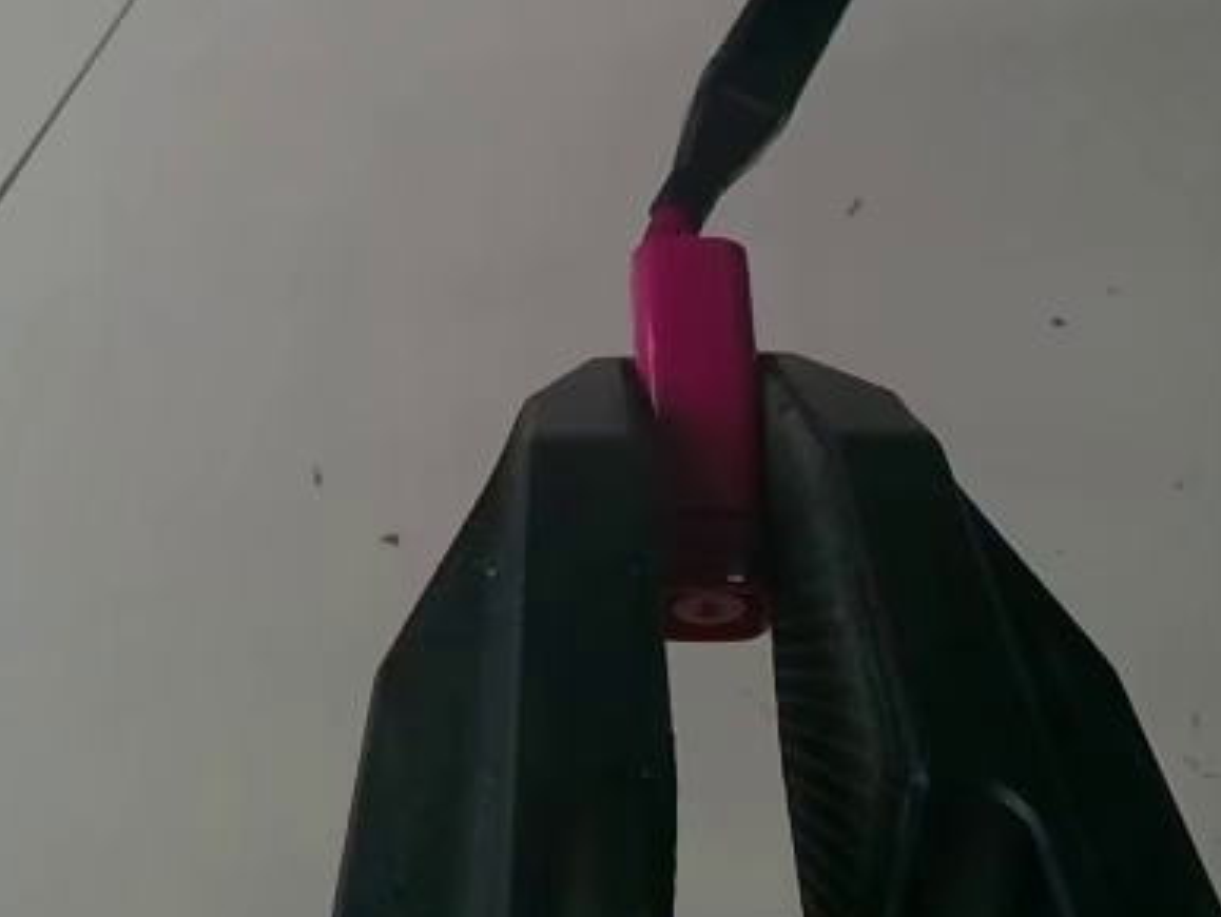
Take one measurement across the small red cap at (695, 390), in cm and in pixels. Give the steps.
Actual span: about 3.3 cm
Endpoints: (687, 224), (708, 641)
Apparent span = sqrt((708 - 687)^2 + (641 - 224)^2) = 418 px
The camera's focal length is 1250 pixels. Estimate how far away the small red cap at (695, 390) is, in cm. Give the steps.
Depth = focal length * actual span / apparent span = 1250 * 3.3 / 418 = 9.9 cm
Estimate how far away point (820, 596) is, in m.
0.074
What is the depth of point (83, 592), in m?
0.194
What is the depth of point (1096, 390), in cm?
19.6
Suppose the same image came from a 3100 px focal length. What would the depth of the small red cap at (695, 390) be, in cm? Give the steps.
Depth = focal length * actual span / apparent span = 3100 * 3.3 / 418 = 24.5 cm
